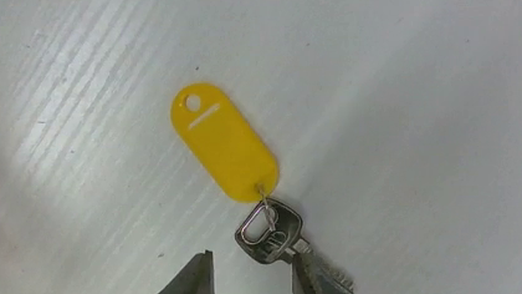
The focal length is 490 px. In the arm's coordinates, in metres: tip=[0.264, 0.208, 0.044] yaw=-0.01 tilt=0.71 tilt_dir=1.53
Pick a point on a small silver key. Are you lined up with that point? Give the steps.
Small silver key: pixel (280, 242)
Where the gripper would land if it went straight down: (251, 235)
Error right in the image ≈ 0.011 m
Error up in the image ≈ -0.003 m
Image right, in the arm's axes = (cos(yaw), sin(yaw)) = (cos(-0.01), sin(-0.01)) = (1.000, -0.010)
Image up, in the arm's axes = (-sin(yaw), cos(yaw)) = (0.010, 1.000)
Move = error right * image right + error up * image up = 0.011 * (1.000, -0.010) + (-0.003) * (0.010, 1.000) = (0.011, -0.003) m
New position = tip + move = (0.264, 0.208) + (0.011, -0.003) = (0.275, 0.205) m
Distance to move = sqrt(0.011^2 + (-0.003)^2) = 0.011 m
Lined up (within 0.02 m)? 0.011 < 0.02, so yes
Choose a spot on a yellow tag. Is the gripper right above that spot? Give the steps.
Yellow tag: pixel (205, 118)
Where the gripper would land if it went straight down: (251, 235)
Error right in the image ≈ -0.016 m
Error up in the image ≈ 0.043 m
Image right, in the arm's axes = (cos(yaw), sin(yaw)) = (cos(-0.01), sin(-0.01)) = (1.000, -0.010)
Image up, in the arm's axes = (-sin(yaw), cos(yaw)) = (0.010, 1.000)
Move = error right * image right + error up * image up = -0.016 * (1.000, -0.010) + 0.043 * (0.010, 1.000) = (-0.016, 0.043) m
New position = tip + move = (0.264, 0.208) + (-0.016, 0.043) = (0.248, 0.251) m
Distance to move = sqrt((-0.016)^2 + 0.043^2) = 0.046 m
Lined up (within 0.02 m)? 0.046 >= 0.02, so no
